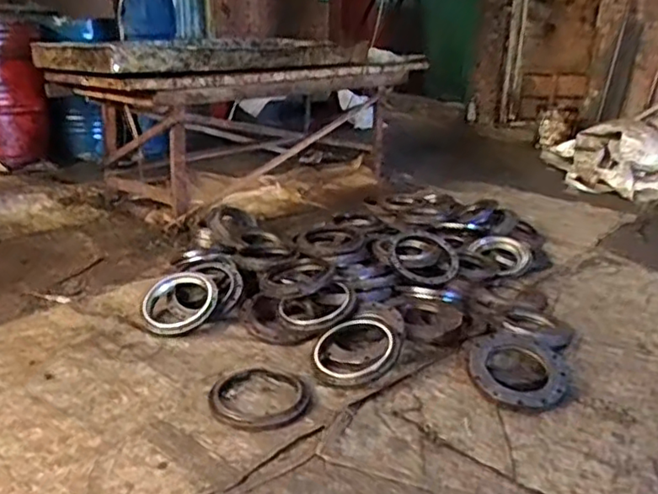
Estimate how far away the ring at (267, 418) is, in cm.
132.4
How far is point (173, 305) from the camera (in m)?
1.56
